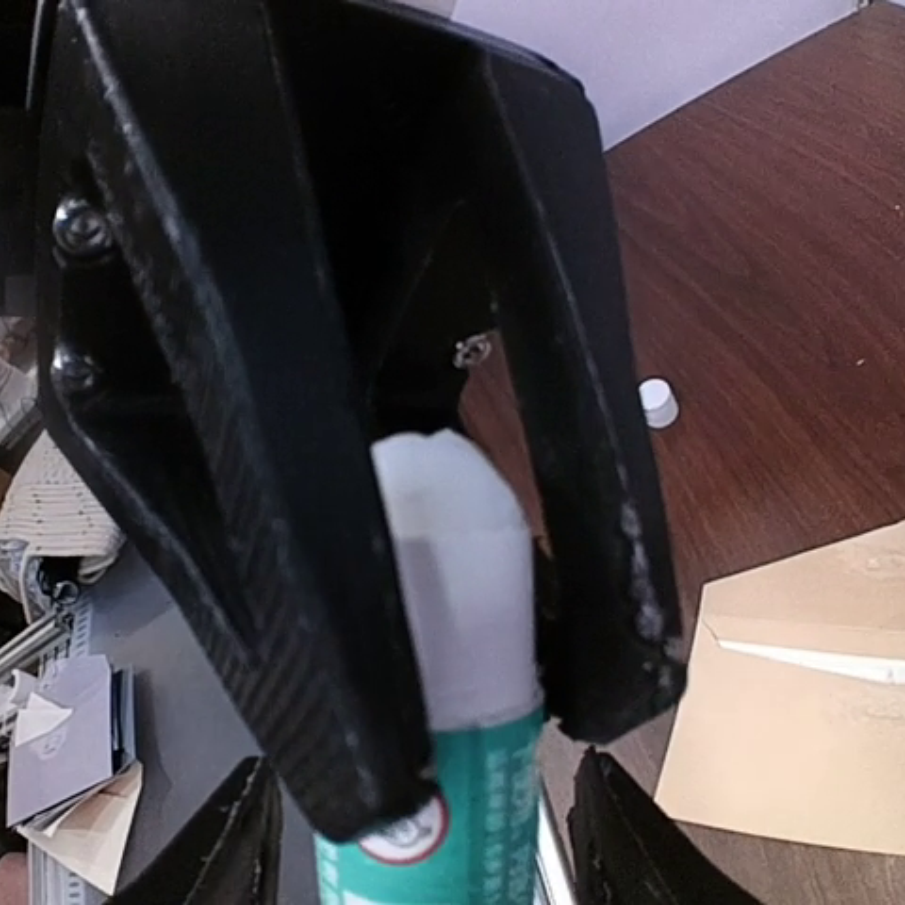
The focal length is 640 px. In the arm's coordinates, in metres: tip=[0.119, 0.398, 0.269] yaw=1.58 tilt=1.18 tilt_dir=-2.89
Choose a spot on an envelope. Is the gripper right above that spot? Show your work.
Envelope: at (845, 715)
Spot straight below the gripper: (694, 836)
Error right in the picture: about 0.086 m
Error up in the picture: about 0.039 m
Picture right, in the arm's axes = (cos(yaw), sin(yaw)) = (cos(1.58), sin(1.58)) = (-0.009, 1.000)
Picture up, in the arm's axes = (-sin(yaw), cos(yaw)) = (-1.000, -0.009)
Move = error right * picture right + error up * picture up = 0.086 * (-0.009, 1.000) + 0.039 * (-1.000, -0.009) = (-0.040, 0.086) m
Goal = tip + move = (0.119, 0.398) + (-0.040, 0.086) = (0.079, 0.484) m
Distance to move = sqrt((-0.040)^2 + 0.086^2) = 0.095 m
Lined up (within 0.02 m)? 0.095 >= 0.02, so no
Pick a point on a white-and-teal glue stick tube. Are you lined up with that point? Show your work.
White-and-teal glue stick tube: at (459, 528)
Spot straight below the gripper: (694, 836)
Error right in the picture: about 0.036 m (as if seen from straight overhead; perspective puts the point's pixel left of the landing spot)
Error up in the picture: about 0.009 m
Picture right, in the arm's axes = (cos(yaw), sin(yaw)) = (cos(1.58), sin(1.58)) = (-0.009, 1.000)
Picture up, in the arm's axes = (-sin(yaw), cos(yaw)) = (-1.000, -0.009)
Move = error right * picture right + error up * picture up = 0.036 * (-0.009, 1.000) + 0.009 * (-1.000, -0.009) = (-0.009, 0.036) m
Goal = tip + move = (0.119, 0.398) + (-0.009, 0.036) = (0.110, 0.434) m
Distance to move = sqrt((-0.009)^2 + 0.036^2) = 0.037 m
Lined up (within 0.02 m)? 0.037 >= 0.02, so no
